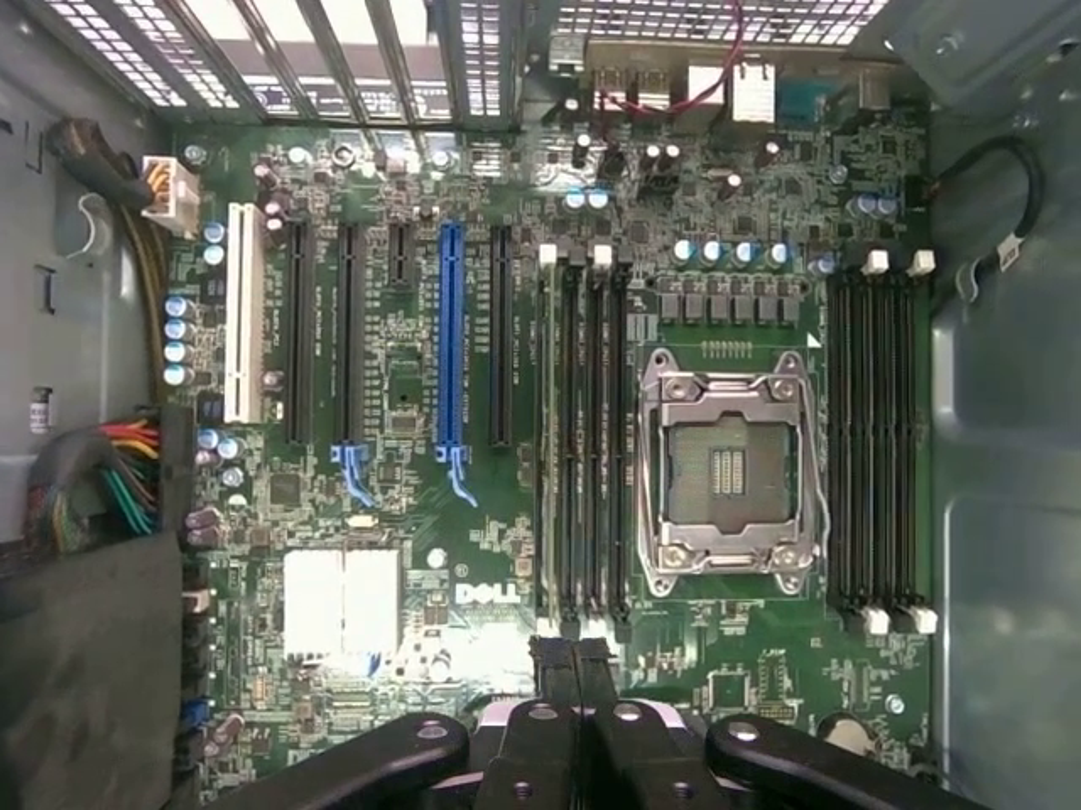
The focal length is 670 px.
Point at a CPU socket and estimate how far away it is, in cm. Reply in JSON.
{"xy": [730, 502], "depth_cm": 27.9}
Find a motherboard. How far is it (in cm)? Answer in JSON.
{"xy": [576, 380], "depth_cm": 27.8}
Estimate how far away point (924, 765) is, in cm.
27.8
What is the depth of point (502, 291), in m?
0.276
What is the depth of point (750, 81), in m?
0.256
